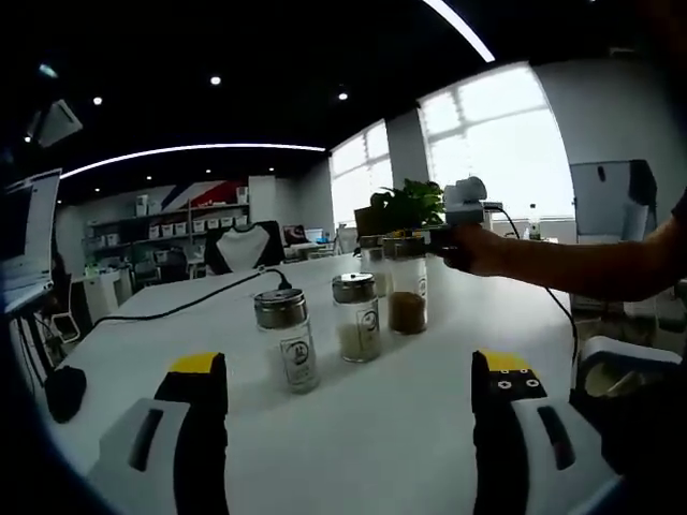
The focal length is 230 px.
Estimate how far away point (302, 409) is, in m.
0.147
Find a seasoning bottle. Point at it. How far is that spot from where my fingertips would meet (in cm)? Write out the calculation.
Where the fingertips would meet: at (346, 344), depth ≈ 12.4 cm
Seasoning bottle: at (354, 294), depth ≈ 21.3 cm
Ahead = object depth - fingertip depth = 21.3 - 12.4 = 8.9 cm
Right of the fingertips ≈ 0.6 cm
Down from the fingertips ≈ -1.5 cm
Distance = sqrt(ahead^2 + right^2 + down^2) = sqrt(8.9^2 + 0.6^2 + (-1.5)^2) = 9.0 cm
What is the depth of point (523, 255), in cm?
24.7
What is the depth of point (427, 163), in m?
2.547
